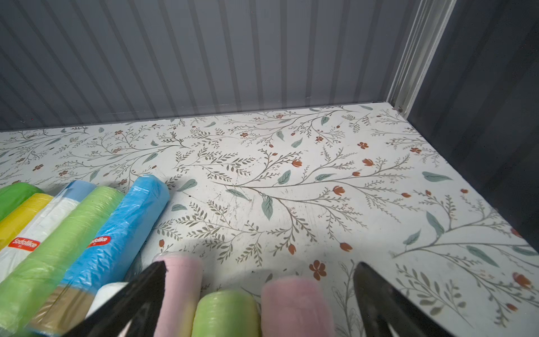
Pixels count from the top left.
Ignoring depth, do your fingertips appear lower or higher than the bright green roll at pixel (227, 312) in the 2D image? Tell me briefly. The fingertips are higher in the 2D image.
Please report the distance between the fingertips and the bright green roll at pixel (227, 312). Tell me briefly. 6.7 centimetres.
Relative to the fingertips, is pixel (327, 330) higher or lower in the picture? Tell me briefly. In the picture, pixel (327, 330) appears lower than the fingertips.
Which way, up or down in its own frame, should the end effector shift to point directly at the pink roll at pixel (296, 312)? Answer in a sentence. In the gripper's own frame, the vertical direction toward the pink roll at pixel (296, 312) is down.
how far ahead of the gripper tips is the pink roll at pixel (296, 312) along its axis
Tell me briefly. Close to 1.1 centimetres.
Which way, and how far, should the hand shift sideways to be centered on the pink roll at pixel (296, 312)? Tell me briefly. Close to 2.3 centimetres right.
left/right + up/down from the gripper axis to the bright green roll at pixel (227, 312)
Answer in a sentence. The gripper should go 2.5 centimetres left and 6.1 centimetres down.
